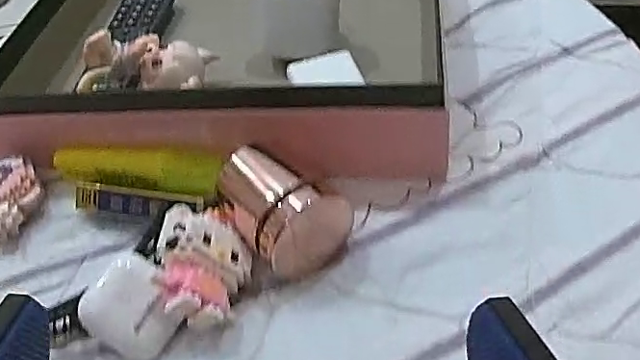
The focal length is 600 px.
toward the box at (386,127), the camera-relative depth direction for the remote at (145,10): closer
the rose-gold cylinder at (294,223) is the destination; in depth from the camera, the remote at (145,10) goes closer
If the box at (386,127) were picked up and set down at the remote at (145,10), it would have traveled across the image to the left.
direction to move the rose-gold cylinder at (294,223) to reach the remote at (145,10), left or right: left
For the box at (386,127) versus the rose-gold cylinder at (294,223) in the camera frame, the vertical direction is up.
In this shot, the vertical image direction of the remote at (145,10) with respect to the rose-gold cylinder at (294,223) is up.
